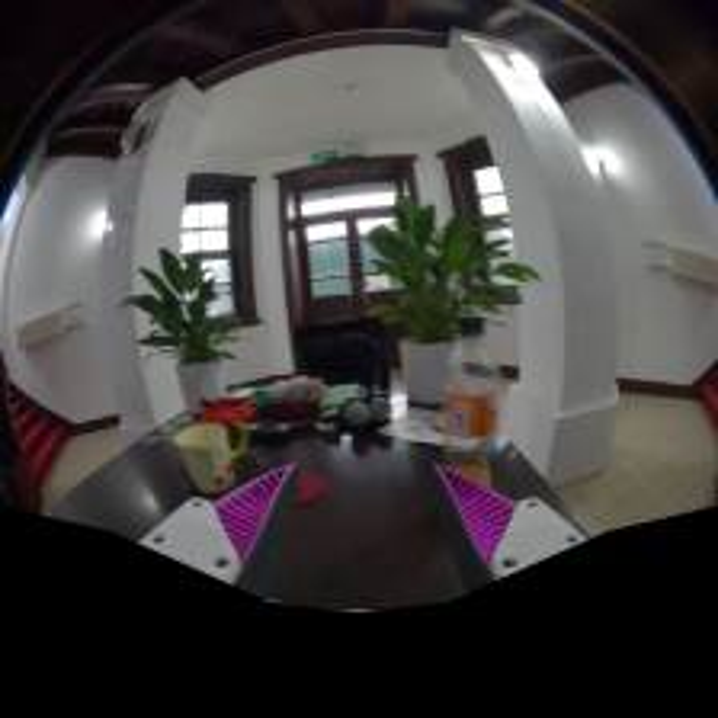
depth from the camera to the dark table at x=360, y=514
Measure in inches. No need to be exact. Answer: Around 15 in.
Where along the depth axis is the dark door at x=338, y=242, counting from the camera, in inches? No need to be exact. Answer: It's 138 in away.
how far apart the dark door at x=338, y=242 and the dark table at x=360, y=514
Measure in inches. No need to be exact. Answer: My estimate is 142 in.
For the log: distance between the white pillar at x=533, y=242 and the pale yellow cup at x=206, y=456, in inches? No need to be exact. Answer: Just about 56 in.
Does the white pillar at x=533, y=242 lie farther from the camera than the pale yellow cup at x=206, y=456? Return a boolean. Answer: true
